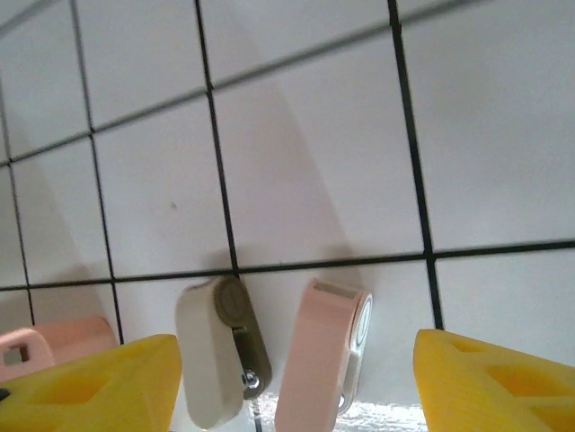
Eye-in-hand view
Q1. Given the beige-and-olive mini stapler near x=220, y=355 and the pink mini stapler near x=323, y=351, return the one farther from the camera.
A1. the beige-and-olive mini stapler

Q2. Estimate the camera's range to point x=297, y=33. (in centimeters)
A2. approximately 17.0 cm

Q3. how far apart the pink mini stapler near x=323, y=351 and the beige-and-olive mini stapler near x=220, y=355
(in centimeters)
A3. approximately 5.3 cm

